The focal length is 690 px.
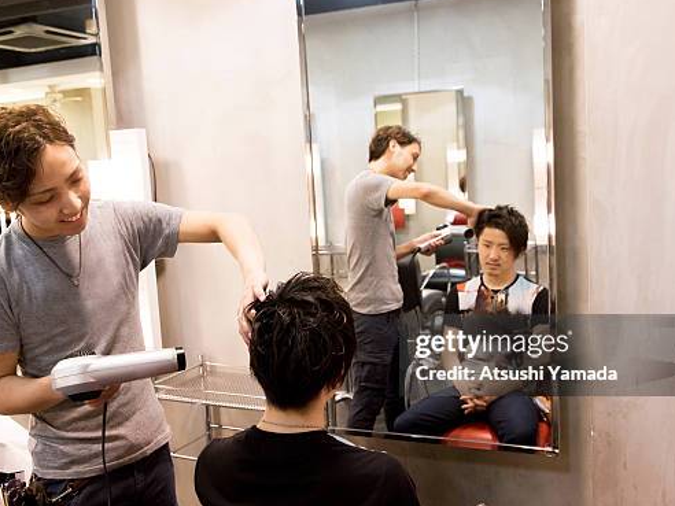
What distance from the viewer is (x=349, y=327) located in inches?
43.5

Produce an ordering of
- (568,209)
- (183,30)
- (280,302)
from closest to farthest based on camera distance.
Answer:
(280,302)
(568,209)
(183,30)

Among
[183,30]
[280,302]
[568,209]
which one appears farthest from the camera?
[183,30]

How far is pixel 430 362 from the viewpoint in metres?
1.82

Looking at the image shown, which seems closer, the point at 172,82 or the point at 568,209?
the point at 568,209

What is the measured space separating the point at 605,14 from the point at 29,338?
4.49ft

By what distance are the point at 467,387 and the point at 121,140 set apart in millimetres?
1205

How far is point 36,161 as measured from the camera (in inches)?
44.1

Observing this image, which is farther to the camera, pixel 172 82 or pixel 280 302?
pixel 172 82

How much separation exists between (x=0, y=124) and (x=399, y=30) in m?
1.00

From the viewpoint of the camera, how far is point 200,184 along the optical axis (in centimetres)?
205

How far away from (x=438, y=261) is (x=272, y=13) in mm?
815

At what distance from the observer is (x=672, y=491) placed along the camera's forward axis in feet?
5.36

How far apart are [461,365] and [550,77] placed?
0.74 meters

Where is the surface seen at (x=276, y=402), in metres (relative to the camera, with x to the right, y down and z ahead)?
(-0.09, 0.23, 1.06)

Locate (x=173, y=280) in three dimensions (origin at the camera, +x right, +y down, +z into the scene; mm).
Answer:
(-507, 85, 2118)

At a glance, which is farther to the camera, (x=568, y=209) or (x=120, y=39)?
(x=120, y=39)

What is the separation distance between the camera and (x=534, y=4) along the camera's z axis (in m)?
1.59

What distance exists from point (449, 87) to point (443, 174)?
215mm

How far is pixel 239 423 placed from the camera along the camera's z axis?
2.11 m

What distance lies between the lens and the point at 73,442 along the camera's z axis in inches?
48.7

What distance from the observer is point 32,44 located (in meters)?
2.13

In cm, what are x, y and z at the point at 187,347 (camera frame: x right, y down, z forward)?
(-47, 30, 214)
